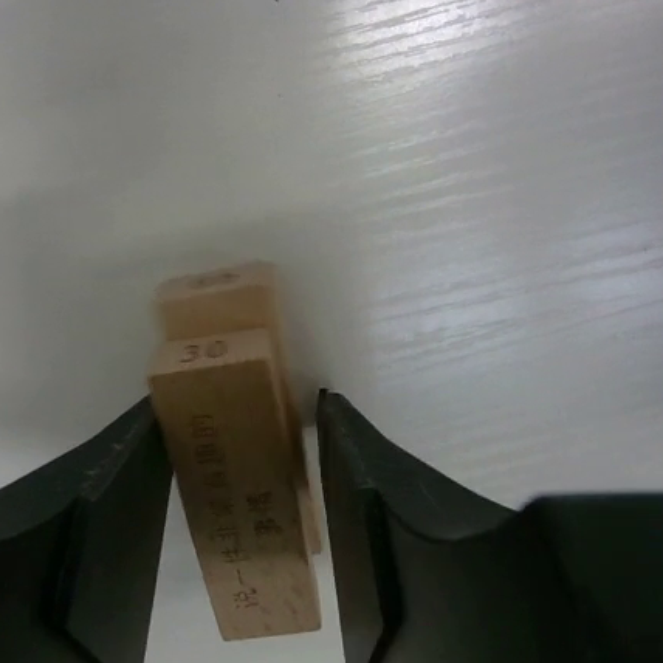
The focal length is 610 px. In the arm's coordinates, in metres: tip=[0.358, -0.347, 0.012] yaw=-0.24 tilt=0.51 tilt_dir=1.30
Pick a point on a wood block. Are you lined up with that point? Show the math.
Wood block: pixel (214, 383)
Going straight down, the gripper lands at: (243, 404)
Offset right in the image ≈ -0.005 m
Offset up in the image ≈ 0.019 m
Image right, in the arm's axes = (cos(yaw), sin(yaw)) = (cos(-0.24), sin(-0.24)) = (0.971, -0.238)
Image up, in the arm's axes = (-sin(yaw), cos(yaw)) = (0.238, 0.971)
Move = offset right · image right + offset up · image up = -0.005 · (0.971, -0.238) + 0.019 · (0.238, 0.971) = (0.000, 0.020) m
New position = tip + move = (0.358, -0.347) + (0.000, 0.020) = (0.358, -0.327) m
Length of the move = √(0.000² + 0.020²) = 0.02000 m
Lined up (within 0.02 m)? 0.02000 ≥ 0.02, so no
